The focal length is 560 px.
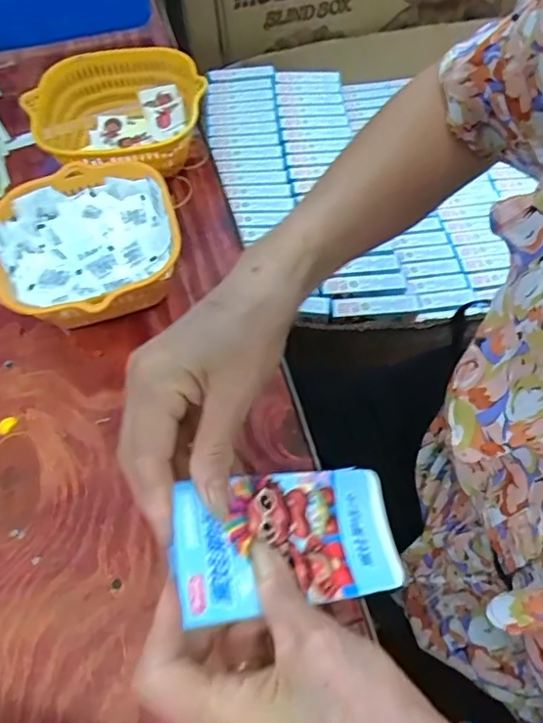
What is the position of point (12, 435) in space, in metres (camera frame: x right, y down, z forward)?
(-0.188, 0.053, 0.414)

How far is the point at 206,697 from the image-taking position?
0.22 metres

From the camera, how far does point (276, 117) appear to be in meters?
0.71

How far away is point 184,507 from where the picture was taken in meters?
0.28

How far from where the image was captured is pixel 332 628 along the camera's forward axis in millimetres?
241

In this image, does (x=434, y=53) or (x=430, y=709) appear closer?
(x=430, y=709)

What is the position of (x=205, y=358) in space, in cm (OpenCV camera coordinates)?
(-3.1, -0.2, 26.9)

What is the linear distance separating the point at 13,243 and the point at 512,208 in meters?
0.37

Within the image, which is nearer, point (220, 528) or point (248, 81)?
point (220, 528)

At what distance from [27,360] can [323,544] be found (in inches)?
11.00

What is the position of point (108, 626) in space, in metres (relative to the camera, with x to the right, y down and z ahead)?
(-0.099, 0.160, 0.352)

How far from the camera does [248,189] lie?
65.8 centimetres

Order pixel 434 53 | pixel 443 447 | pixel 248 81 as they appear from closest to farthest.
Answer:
pixel 443 447 → pixel 248 81 → pixel 434 53

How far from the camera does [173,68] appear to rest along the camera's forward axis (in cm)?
53.4

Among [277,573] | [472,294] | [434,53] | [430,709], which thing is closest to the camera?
[430,709]

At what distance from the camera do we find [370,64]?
825mm

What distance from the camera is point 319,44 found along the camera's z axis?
2.596 ft

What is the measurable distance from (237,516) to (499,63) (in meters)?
0.28

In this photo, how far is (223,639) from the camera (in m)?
0.28

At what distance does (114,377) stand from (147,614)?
0.558ft

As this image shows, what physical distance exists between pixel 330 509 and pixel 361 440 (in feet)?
0.66

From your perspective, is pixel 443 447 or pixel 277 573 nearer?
pixel 277 573

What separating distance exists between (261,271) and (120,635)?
0.772 ft
